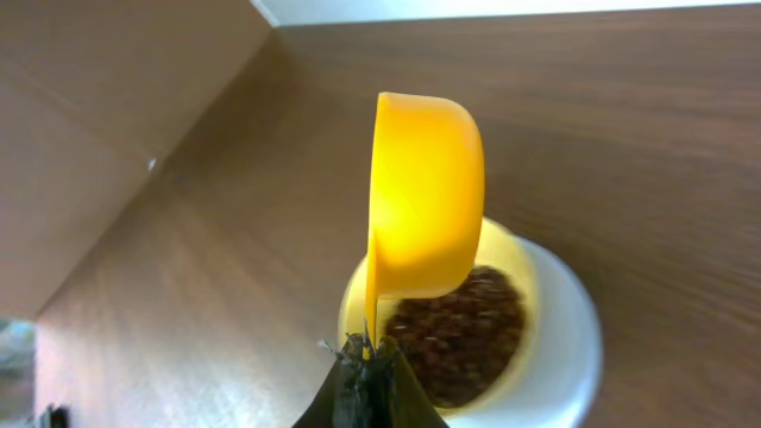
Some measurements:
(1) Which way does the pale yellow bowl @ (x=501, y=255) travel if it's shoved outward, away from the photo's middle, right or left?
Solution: right
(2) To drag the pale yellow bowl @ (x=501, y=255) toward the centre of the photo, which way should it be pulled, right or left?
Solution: left
